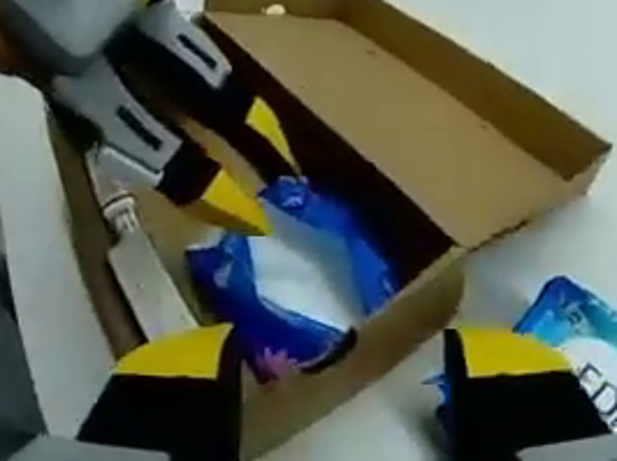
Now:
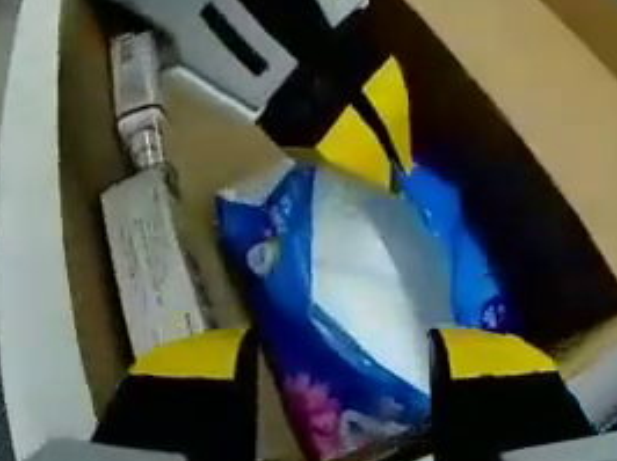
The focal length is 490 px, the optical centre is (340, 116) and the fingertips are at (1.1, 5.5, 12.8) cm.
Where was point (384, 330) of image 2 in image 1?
[307, 306]
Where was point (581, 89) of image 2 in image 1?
[429, 121]
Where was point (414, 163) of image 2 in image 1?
[310, 197]
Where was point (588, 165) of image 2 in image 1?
[423, 168]
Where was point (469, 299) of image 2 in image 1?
[368, 274]
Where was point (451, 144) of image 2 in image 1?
[330, 176]
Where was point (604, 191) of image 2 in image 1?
[435, 180]
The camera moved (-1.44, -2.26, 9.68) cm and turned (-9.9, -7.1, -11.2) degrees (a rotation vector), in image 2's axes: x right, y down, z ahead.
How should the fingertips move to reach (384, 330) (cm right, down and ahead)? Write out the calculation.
Match in image 1: (307, 306)
Lens distortion: large, but it has little effect on this depth
With the camera's turn undone = (307, 306) rotated by (9.9, 7.1, 11.2) degrees = (341, 210)
Shift in y = 210 - 330 = -120 px
Pixels from centre = 210 - 116 = 94 px
Depth = (focal length * move down - pixels from centre * move ahead) / shift = (490 * (-2.26) - 94 * 9.68) / (-120) = (-1107.4 - 909.92) / (-120) = -2017.32 / (-120) = 16.8 cm
Right of the camera ≈ 1.6 cm
Down from the camera ≈ 7.9 cm
From the fingertips = (right, down, depth) - fingertips = (1.6, 7.9, 16.8) - (1.1, 5.5, 12.8) = (0.5, 2.4, 4.0) cm
If I closed now, would that point be between the fingertips? no
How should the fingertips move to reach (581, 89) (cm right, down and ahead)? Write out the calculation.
Match in image 1: (429, 121)
Lens distortion: too large to triangulate
Depth by eye ≈ 22.6 cm
Right of the camera ≈ 12.2 cm
Down from the camera ≈ -1.4 cm
From the fingertips = (right, down, depth) - fingertips = (12.2, -1.4, 22.6) - (1.1, 5.5, 12.8) = (11.1, -6.9, 9.8) cm
If I closed now, would that point be between the fingertips? no
